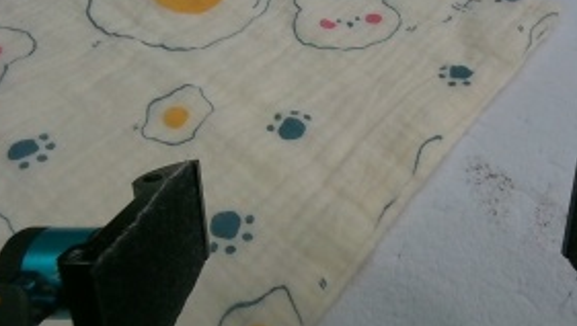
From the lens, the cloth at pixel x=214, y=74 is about 19.5 cm away.
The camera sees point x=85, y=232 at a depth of 8.0 cm.
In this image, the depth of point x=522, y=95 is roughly 17.8 cm.
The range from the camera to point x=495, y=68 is 18.8 cm.
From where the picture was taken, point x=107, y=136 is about 17.8 cm away.
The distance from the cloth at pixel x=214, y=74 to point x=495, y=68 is 12.3 cm.
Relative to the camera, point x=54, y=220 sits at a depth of 15.7 cm.
